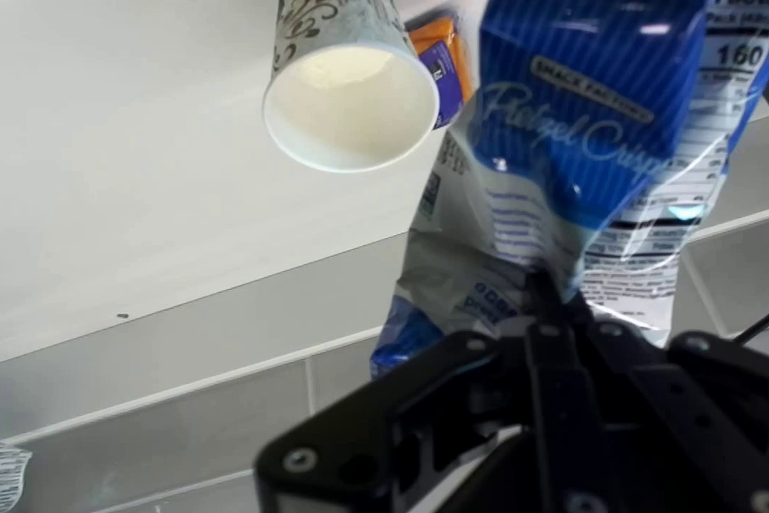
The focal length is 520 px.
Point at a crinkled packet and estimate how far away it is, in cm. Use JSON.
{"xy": [579, 168], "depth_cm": 12.6}
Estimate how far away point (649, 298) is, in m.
0.157
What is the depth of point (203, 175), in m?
0.443
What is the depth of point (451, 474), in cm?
11.4
